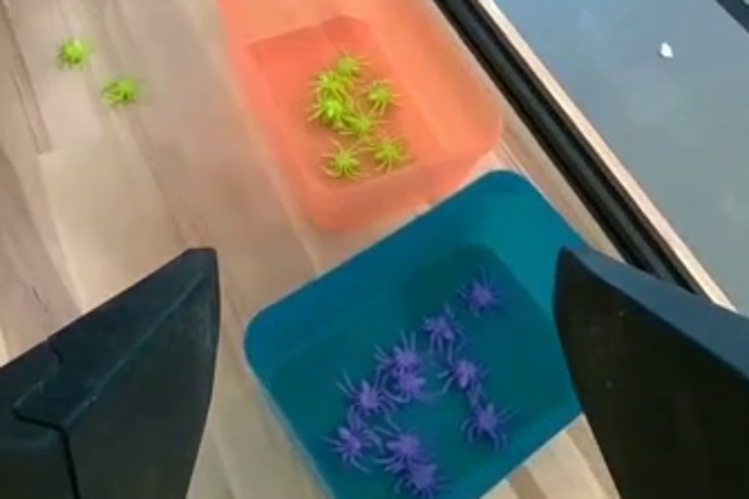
To centre the teal bin @ x=490, y=233 by trimming the frame, which side should I trim, left or right? Answer: left
Which side of the image is free of the yellow-green spider decoration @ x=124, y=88, left or right? Answer: right
